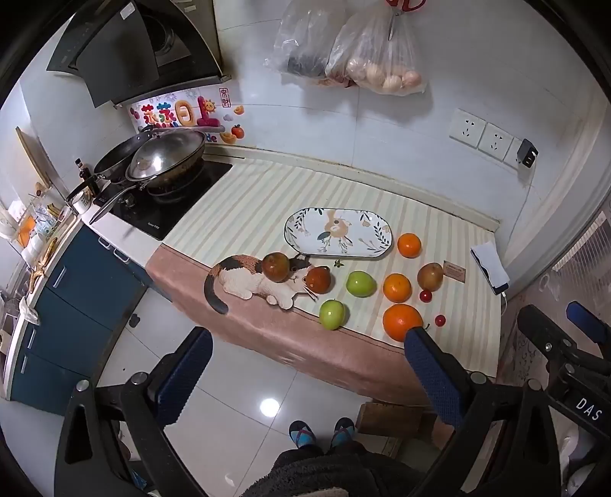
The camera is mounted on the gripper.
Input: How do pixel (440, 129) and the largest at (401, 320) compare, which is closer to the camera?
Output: largest at (401, 320)
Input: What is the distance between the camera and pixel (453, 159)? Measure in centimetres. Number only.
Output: 52.4
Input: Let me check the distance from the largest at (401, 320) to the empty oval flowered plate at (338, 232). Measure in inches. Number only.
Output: 11.2
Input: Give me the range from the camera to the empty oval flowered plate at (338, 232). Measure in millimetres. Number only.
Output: 604
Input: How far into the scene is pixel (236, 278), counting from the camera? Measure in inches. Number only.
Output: 21.3
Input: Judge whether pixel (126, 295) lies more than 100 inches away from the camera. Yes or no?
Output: no
